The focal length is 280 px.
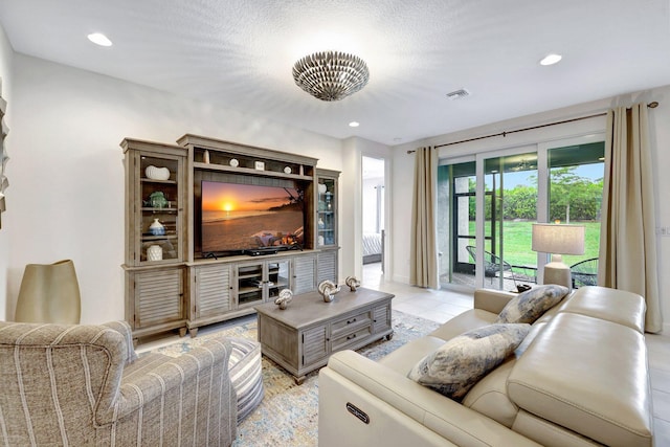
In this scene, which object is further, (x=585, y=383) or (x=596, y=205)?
(x=596, y=205)

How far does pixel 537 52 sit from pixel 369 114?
1943 millimetres

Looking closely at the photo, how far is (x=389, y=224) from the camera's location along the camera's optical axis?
221 inches

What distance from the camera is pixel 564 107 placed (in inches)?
141

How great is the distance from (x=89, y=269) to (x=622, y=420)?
375 centimetres

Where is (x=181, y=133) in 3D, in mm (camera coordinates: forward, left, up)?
(3324, 1847, 1084)

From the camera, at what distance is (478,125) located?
4.30 m

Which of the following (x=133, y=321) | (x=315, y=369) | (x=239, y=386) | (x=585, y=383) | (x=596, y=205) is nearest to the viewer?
(x=585, y=383)

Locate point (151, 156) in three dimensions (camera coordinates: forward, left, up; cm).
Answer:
(283, 189, 69)

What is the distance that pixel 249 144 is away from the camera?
376 cm

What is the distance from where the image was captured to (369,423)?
1.05 meters

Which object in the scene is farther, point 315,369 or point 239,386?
point 315,369

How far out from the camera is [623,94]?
10.4ft

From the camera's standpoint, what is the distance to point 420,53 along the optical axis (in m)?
2.41

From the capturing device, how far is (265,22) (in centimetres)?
203

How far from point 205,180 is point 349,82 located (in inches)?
82.6

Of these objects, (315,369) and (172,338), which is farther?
(172,338)

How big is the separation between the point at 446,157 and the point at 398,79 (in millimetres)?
2406

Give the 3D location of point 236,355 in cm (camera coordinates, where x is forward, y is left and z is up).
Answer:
(191, 69, -91)

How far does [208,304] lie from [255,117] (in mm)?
2567

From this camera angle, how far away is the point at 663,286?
3037 millimetres

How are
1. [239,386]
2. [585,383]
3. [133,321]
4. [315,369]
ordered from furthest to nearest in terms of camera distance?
[133,321] > [315,369] > [239,386] > [585,383]

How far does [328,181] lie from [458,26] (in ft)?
9.37
